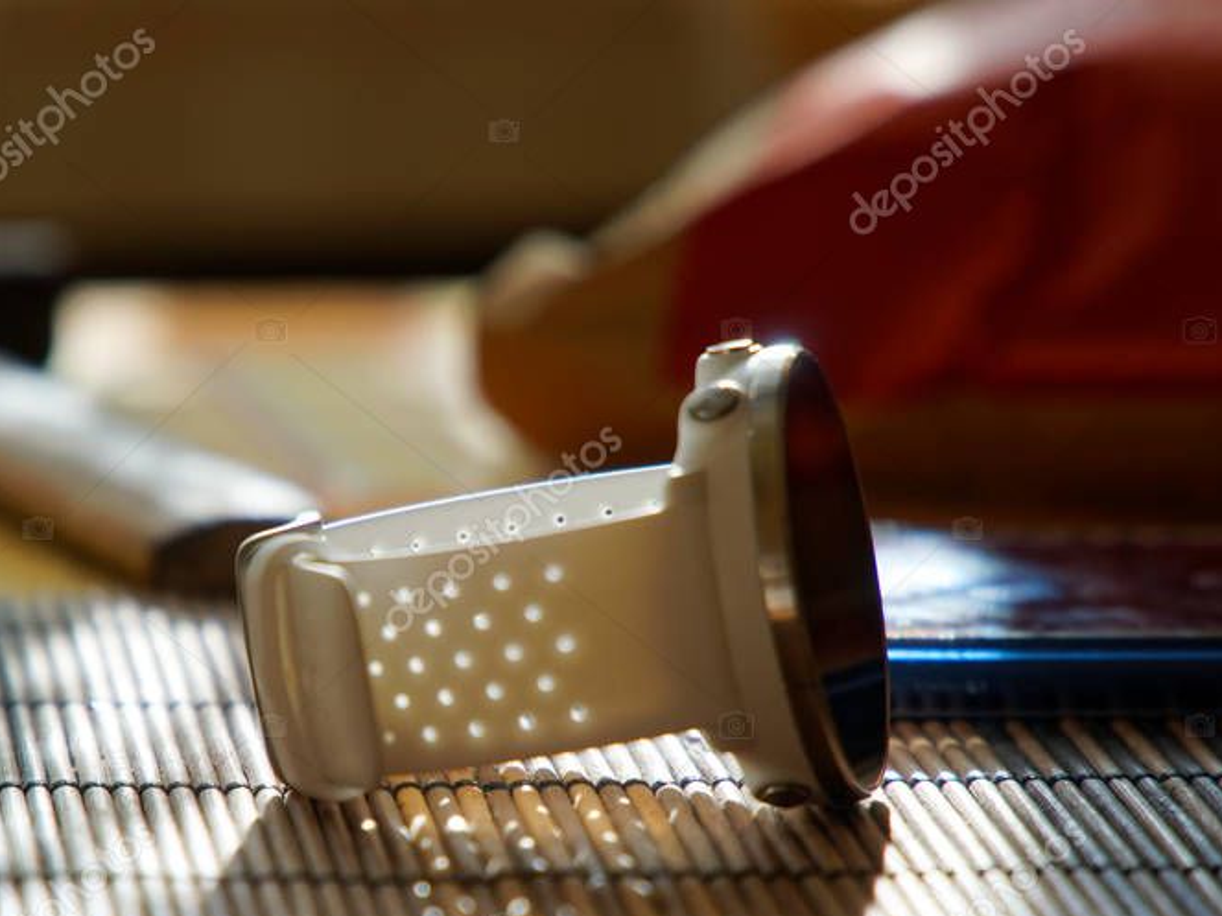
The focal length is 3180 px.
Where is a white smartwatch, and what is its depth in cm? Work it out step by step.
Position in the image: (594, 607)
Opposite edges: (255, 669), (870, 563)
Span in pixels = √((870 − 255)² + (669 − 563)²) = 624 px
Physical span ≈ 7.0 cm
Depth = focal length × physical span ÷ span in pixels = 3180 × 7.0 ÷ 624 = 35.7 cm
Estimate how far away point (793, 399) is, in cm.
34.6
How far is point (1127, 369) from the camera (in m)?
0.465
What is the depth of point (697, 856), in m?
0.358
